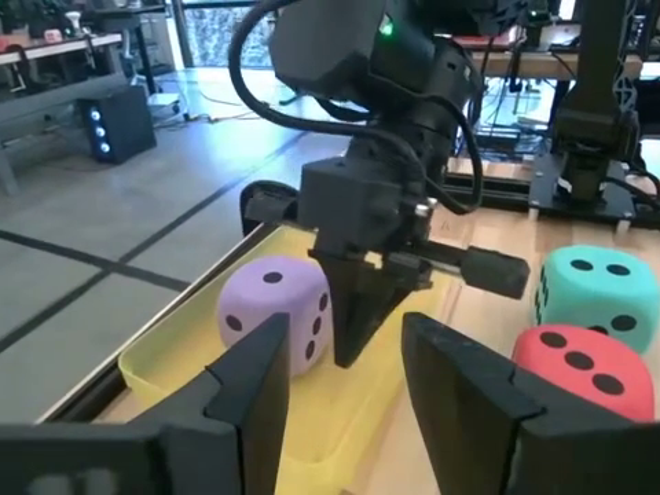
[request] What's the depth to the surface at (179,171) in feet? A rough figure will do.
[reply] approximately 11 feet
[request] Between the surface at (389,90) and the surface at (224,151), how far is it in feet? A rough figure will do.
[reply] approximately 11 feet
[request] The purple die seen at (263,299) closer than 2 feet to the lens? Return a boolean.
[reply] true
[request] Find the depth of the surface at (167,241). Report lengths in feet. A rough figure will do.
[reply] approximately 8 feet
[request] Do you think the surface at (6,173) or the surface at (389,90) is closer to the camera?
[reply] the surface at (389,90)
